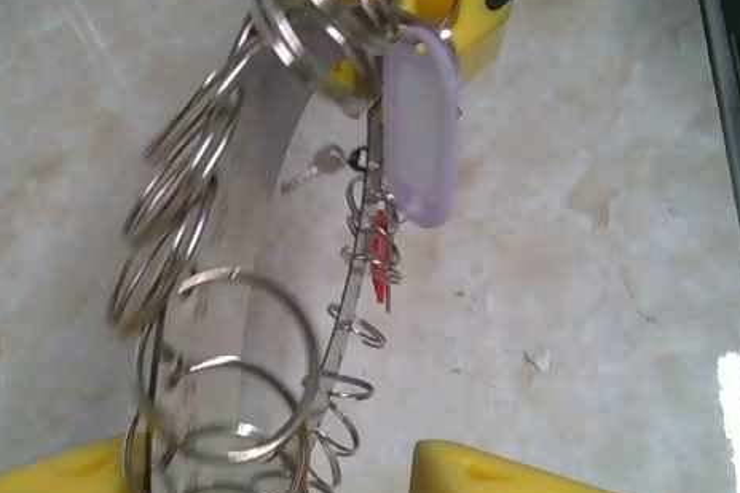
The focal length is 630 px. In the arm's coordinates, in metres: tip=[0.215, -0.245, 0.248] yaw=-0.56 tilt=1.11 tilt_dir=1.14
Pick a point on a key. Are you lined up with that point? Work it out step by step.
Key: pixel (329, 158)
Where the gripper would land, going straight down: below the image
Offset right in the image ≈ -0.026 m
Offset up in the image ≈ 0.282 m
Image right, in the arm's axes = (cos(yaw), sin(yaw)) = (cos(-0.56), sin(-0.56)) = (0.847, -0.531)
Image up, in the arm's axes = (-sin(yaw), cos(yaw)) = (0.531, 0.847)
Move = offset right × image right + offset up × image up = -0.026 × (0.847, -0.531) + 0.282 × (0.531, 0.847) = (0.128, 0.253) m
Goal = tip + move = (0.215, -0.245) + (0.128, 0.253) = (0.343, 0.008) m
Distance to move = √(0.128² + 0.253²) = 0.284 m
Lined up (within 0.02 m)? 0.284 ≥ 0.02, so no
